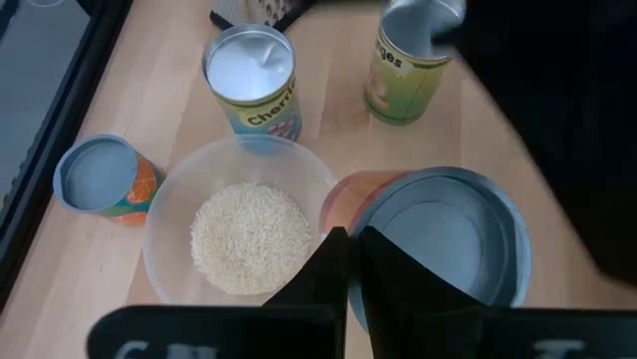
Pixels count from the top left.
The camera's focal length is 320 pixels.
If I drew a straight line from the surface at 253,85 to the rice bowl located at 244,234, how long would it be? In inches, please. Leave out the unit.
Answer: 5.0
how far apart the surface at 512,301 and the surface at 598,102
In inches, please. Leave out the unit.
Answer: 2.8
Quick one: depth of the surface at 8,272? In inches, please. Leave out the unit.
Answer: 10.7
How far does the camera sit from the rice bowl located at 244,234? In inches, please. Leave out the unit.
Answer: 11.0
How far from the camera would you say the surface at 253,85 is? In inches, please. Leave out the unit.
Answer: 9.1
Estimate the camera's range to the surface at 251,294. In inches, please. Leave out the unit.
Answer: 10.5
